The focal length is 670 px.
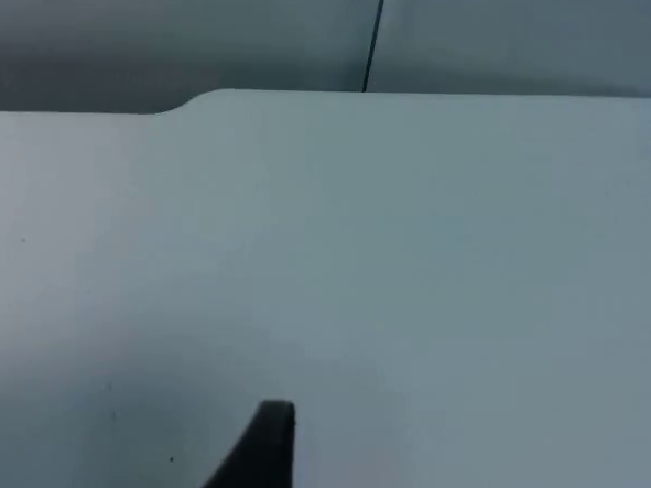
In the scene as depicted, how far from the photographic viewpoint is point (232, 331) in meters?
0.45

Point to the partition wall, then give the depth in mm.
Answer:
(170, 43), 563 mm

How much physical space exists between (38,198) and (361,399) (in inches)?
10.91

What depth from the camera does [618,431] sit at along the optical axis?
0.43m

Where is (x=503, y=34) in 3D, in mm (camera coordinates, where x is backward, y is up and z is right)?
(-561, 171, 146)

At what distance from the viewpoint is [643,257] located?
0.51m

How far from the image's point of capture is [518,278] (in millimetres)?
492

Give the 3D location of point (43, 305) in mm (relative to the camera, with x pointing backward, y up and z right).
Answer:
(-447, -41, -187)

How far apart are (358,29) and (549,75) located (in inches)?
7.02

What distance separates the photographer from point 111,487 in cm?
38.5

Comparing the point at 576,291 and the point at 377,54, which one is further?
the point at 377,54

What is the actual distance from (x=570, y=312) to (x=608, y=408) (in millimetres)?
72

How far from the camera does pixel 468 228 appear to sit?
51.5cm

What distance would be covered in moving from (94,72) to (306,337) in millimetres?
312

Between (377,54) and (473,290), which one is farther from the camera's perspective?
(377,54)

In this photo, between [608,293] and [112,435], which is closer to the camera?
[112,435]

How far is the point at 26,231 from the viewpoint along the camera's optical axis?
479 millimetres

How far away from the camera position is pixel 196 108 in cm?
56.1
